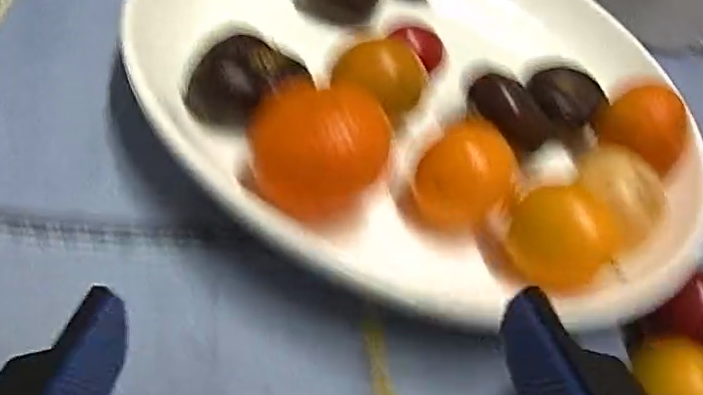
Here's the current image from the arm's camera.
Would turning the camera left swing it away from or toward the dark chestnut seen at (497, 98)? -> Away from.
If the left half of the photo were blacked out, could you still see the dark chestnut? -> Yes.
